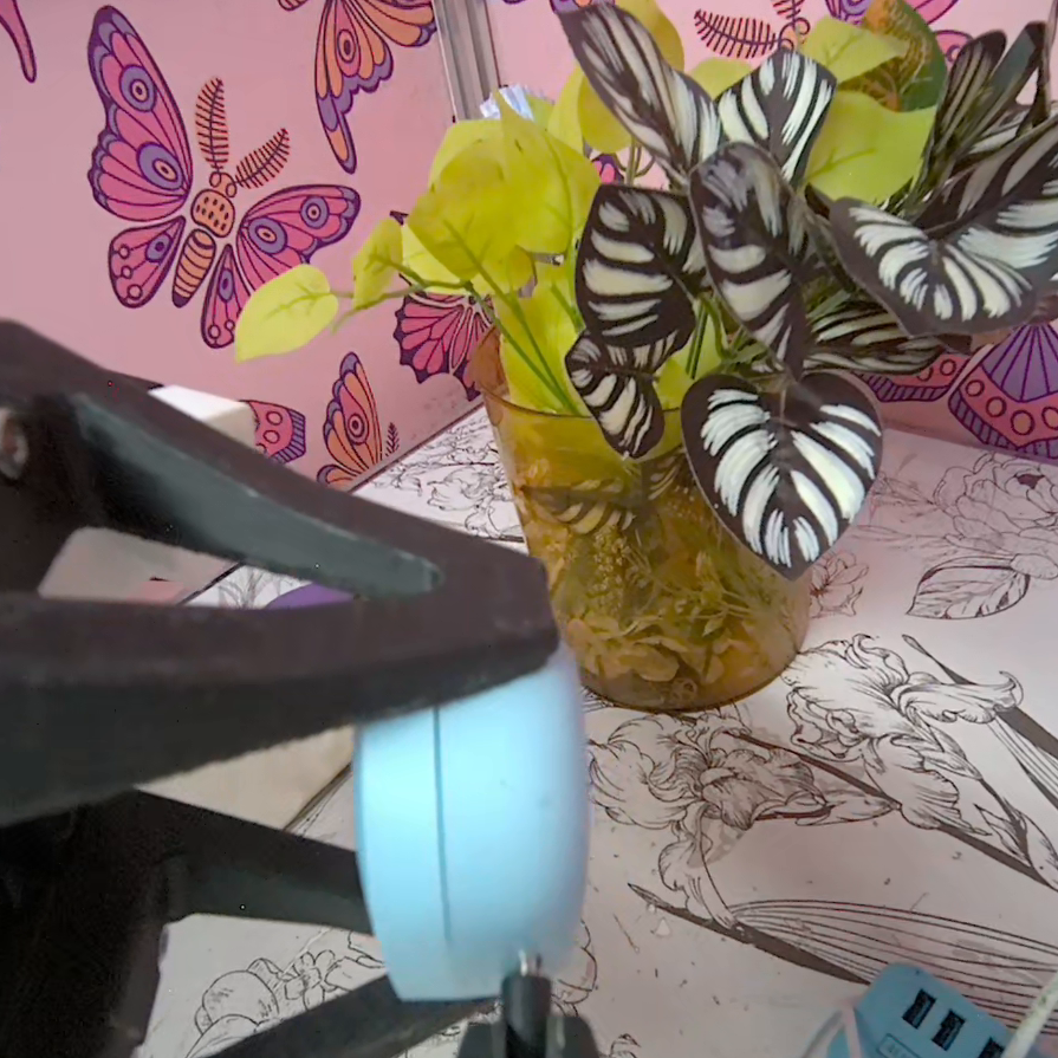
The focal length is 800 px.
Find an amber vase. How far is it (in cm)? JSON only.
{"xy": [680, 621], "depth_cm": 38.6}
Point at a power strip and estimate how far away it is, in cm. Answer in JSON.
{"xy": [933, 1039], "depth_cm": 25.2}
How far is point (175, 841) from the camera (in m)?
0.135
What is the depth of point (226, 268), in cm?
61.5
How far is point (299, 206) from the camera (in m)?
0.639
